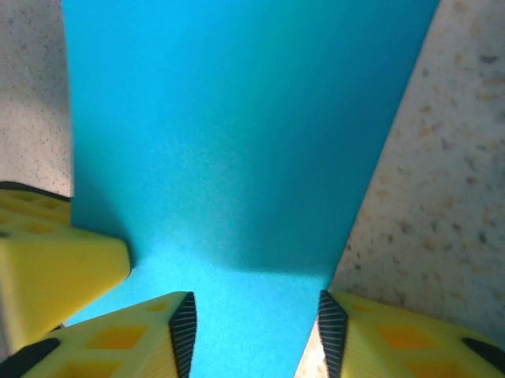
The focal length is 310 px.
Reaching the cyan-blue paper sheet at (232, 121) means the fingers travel 0.3 inches left, 2.0 inches up and 0.9 inches forward.
